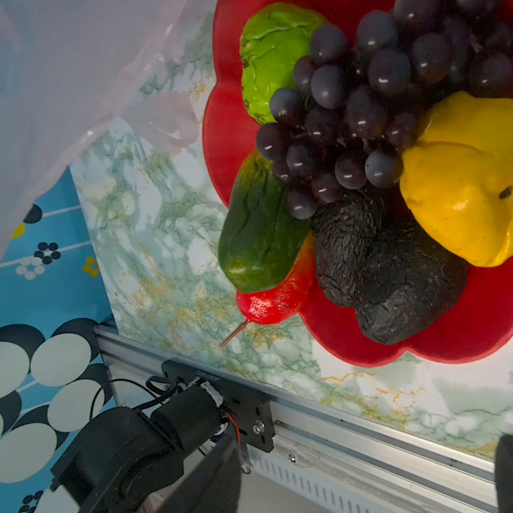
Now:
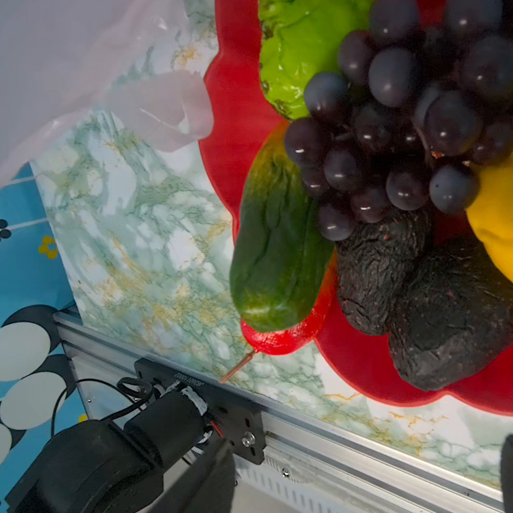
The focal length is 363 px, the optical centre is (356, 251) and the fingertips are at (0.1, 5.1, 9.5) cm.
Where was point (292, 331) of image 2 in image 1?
[277, 302]
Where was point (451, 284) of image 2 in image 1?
[396, 250]
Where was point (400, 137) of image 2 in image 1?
[346, 134]
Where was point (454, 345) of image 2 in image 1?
[398, 298]
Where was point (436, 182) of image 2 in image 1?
[367, 163]
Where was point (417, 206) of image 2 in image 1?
[359, 185]
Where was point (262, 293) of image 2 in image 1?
[240, 255]
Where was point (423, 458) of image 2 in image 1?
[408, 431]
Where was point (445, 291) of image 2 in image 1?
[391, 256]
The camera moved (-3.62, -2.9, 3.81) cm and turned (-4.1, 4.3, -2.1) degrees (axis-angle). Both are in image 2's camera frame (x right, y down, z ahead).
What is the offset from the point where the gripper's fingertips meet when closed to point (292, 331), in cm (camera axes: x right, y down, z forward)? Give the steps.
Same point in image 1: (277, 302)
Lens distortion: small
Without the rotation = (277, 302) rotated by (4.1, -4.3, 2.1) degrees = (247, 273)
Shift in y = 273 − 331 = -58 px
Pixels from centre = 273 − 251 = 22 px
Depth = (focal length × move down − pixels from centre × move ahead) / shift = (363 × (-2.9) − 22 × 3.81) / (-58) = (-1052.7 − 83.82) / (-58) = -1136.52 / (-58) = 19.6 cm
Right of the camera ≈ -3.4 cm
Down from the camera ≈ 4.0 cm
From the fingertips = (right, down, depth) − fingertips = (-3.4, 4.0, 19.6) − (0.1, 5.1, 9.5) = (-3.5, -1.1, 10.1) cm
Between the fingers? no
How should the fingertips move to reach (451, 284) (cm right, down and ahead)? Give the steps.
Same point in image 1: (396, 250)
Lens distortion: small
Without the rotation = (396, 250) rotated by (4.1, -4.3, 2.1) degrees = (369, 225)
Shift in x = 369 − 451 = -82 px
Pixels from centre = 369 − 356 = 13 px
Depth = (focal length × move right − pixels from centre × move ahead) / shift = (363 × (-3.62) − 13 × 3.81) / (-82) = (-1314.06 − 49.53) / (-82) = -1363.59 / (-82) = 16.6 cm
Right of the camera = (x − centre x) × depth / focal length = (451 − 356) × 16.6 / 363 = 4.3 cm
Down from the camera = (y − centre y) × depth / focal length = (284 − 251) × 16.6 / 363 = 1.5 cm
From the fingertips = (right, down, depth) − fingertips = (4.3, 1.5, 16.6) − (0.1, 5.1, 9.5) = (4.2, -3.6, 7.1) cm
Between the fingers? no
